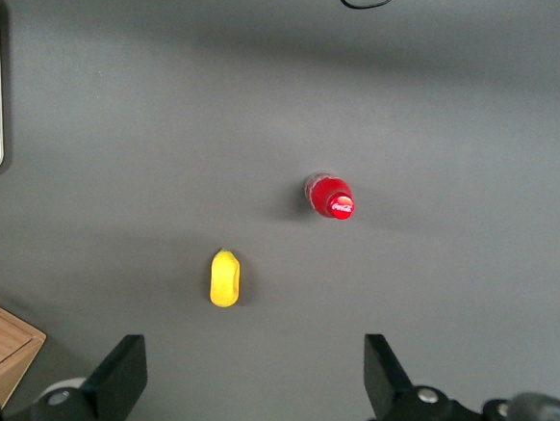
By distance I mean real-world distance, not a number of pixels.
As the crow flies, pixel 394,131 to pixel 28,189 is 56cm.
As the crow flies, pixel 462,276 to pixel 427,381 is 22cm.
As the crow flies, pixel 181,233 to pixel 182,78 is 23cm.
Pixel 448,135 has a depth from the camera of 59cm.
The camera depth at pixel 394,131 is 59cm.
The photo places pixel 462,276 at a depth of 64cm.
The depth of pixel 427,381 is 71cm.
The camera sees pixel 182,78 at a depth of 55cm.
